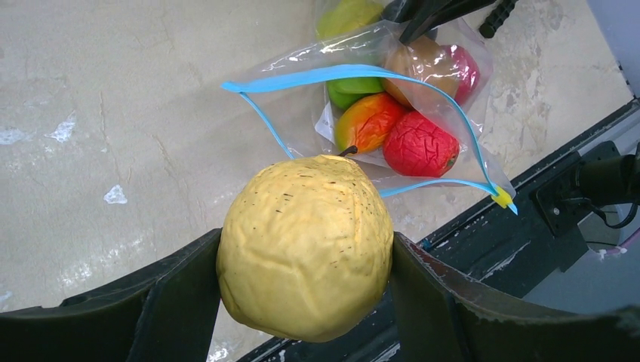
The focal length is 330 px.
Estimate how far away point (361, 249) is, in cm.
11.3
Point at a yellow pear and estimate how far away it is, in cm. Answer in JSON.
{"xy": [306, 244], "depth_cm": 10.8}
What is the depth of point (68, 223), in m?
0.27
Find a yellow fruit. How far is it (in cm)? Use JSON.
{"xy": [306, 218], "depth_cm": 11.2}
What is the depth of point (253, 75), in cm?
32.9
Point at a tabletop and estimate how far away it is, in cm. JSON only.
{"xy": [113, 113], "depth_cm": 29.0}
